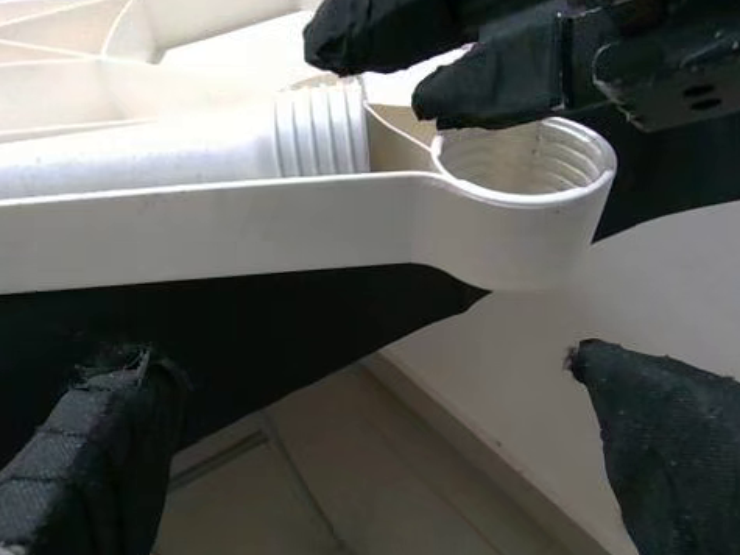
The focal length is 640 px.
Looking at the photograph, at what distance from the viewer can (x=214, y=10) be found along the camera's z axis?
1.212ft

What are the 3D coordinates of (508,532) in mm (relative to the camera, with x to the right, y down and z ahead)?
(193, 354, 869)

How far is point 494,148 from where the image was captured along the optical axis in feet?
0.65

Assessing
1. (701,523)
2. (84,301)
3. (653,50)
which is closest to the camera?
(701,523)

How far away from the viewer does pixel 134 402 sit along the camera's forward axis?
0.265ft

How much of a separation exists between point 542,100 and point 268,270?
9.7cm

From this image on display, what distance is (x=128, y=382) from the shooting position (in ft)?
0.27

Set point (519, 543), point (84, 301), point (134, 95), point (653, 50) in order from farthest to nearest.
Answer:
point (519, 543) > point (134, 95) > point (84, 301) > point (653, 50)

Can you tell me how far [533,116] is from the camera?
15.8 cm

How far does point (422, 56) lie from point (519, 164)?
0.05 meters

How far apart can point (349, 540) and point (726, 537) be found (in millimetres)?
863

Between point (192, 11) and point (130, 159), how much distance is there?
19.8cm

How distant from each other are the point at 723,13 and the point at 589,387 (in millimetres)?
70

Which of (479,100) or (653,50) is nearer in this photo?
(653,50)

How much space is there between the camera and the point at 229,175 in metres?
0.20

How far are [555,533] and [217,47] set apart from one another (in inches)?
30.20

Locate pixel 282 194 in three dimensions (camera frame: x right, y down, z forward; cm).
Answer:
(-2.5, -2.4, 18.2)

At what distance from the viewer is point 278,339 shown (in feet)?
0.80

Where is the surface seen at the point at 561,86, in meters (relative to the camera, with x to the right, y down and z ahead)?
(0.043, -0.043, 0.146)

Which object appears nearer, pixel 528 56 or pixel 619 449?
pixel 619 449

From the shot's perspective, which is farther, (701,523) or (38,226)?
(38,226)

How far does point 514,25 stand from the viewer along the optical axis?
0.15 metres

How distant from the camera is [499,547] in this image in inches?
33.64
